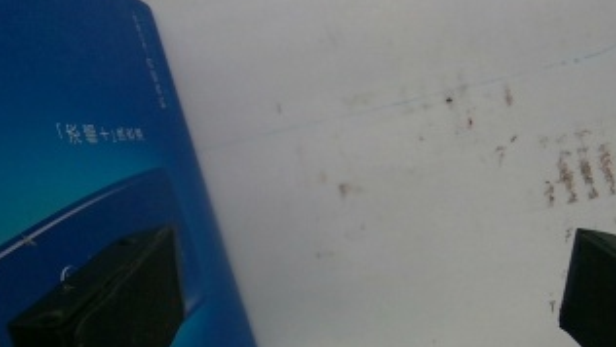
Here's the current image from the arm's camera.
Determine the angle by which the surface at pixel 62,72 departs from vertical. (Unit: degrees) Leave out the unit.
1
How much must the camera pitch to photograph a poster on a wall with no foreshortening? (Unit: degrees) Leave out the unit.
81
